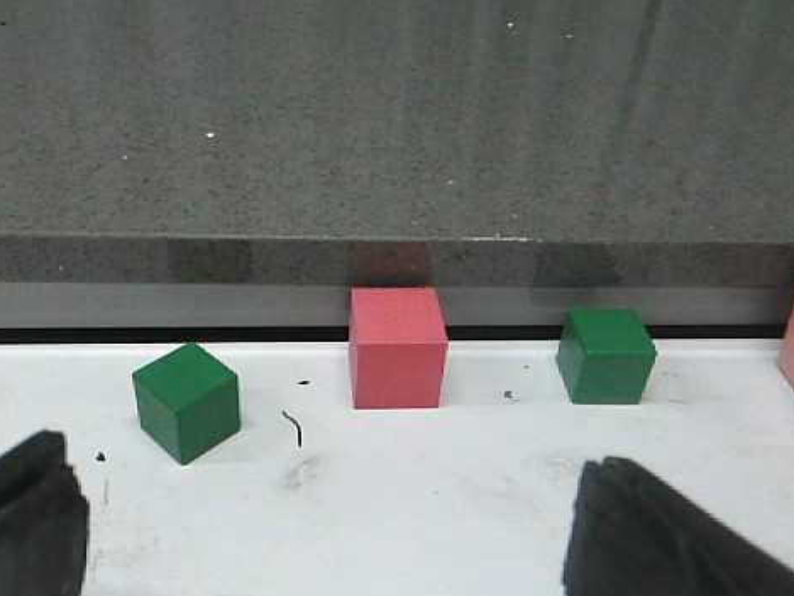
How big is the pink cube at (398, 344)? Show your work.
Physical size ~ 8.2 cm
Opposite edges: (398, 288), (398, 407)
Size in the image = 407 - 288 = 119 px
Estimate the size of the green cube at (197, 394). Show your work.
Physical size ~ 7.0 cm
Opposite edges: (144, 427), (234, 373)
Size in the image = sqrt((234 - 144)**2 + (427 - 373)**2) = 105 px
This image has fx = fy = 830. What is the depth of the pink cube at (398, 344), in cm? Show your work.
Depth = focal length * physical size / size in the image = 830 * 8.2 / 119 = 57.2 cm
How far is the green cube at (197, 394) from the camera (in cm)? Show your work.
Depth = focal length * physical size / size in the image = 830 * 7.0 / 105 = 55.3 cm
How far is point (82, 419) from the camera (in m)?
0.556
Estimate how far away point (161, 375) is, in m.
0.522
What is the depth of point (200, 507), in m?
0.503
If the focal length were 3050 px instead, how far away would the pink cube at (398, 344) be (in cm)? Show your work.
Depth = focal length * physical size / size in the image = 3050 * 8.2 / 119 = 210.2 cm
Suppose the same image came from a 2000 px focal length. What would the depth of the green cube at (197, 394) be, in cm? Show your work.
Depth = focal length * physical size / size in the image = 2000 * 7.0 / 105 = 133.3 cm
